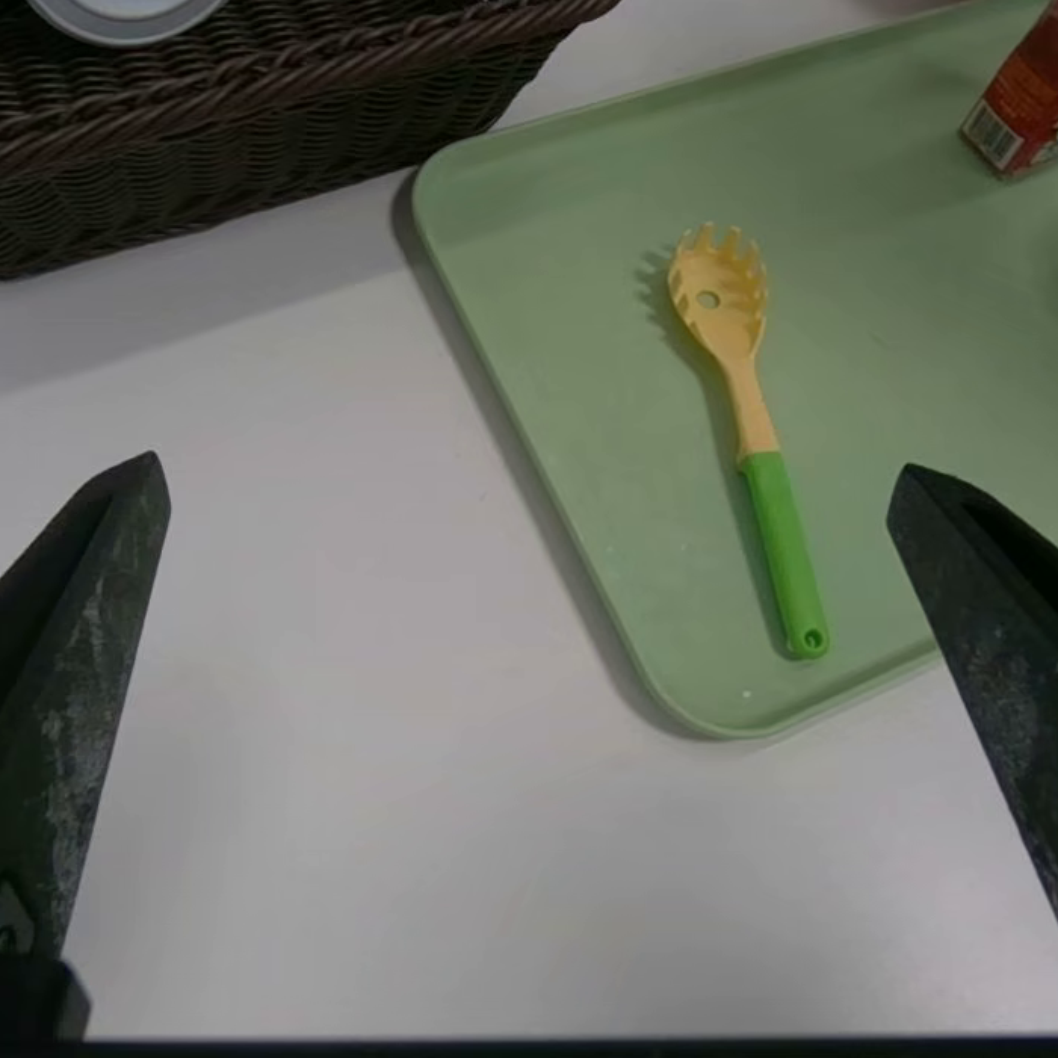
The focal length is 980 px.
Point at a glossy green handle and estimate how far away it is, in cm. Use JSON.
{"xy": [791, 569], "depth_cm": 34.3}
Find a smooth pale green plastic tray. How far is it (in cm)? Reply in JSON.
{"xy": [959, 360], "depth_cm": 39.7}
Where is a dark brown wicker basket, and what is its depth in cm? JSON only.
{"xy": [52, 148], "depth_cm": 29.0}
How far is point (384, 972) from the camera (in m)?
0.30
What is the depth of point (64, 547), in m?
0.10
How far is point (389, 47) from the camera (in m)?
0.31
